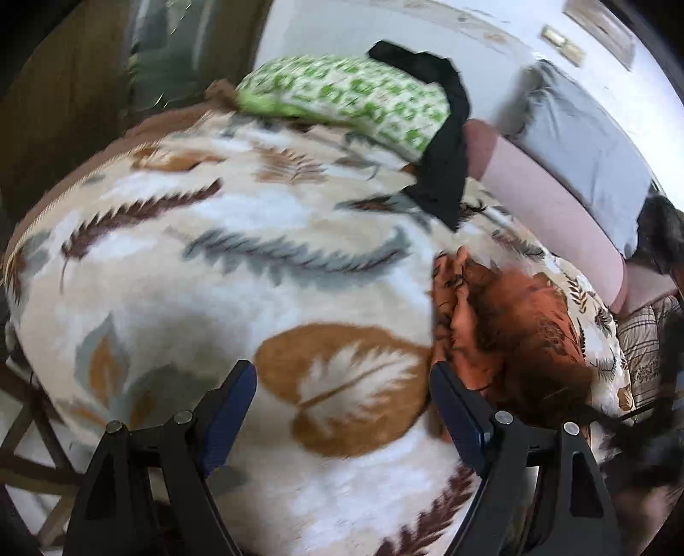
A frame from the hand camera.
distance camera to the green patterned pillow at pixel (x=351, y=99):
395 mm
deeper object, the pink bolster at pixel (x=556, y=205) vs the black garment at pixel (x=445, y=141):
the pink bolster
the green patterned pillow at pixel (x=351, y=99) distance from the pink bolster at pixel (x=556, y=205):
591 mm
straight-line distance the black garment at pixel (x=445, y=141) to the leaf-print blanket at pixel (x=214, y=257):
466 mm
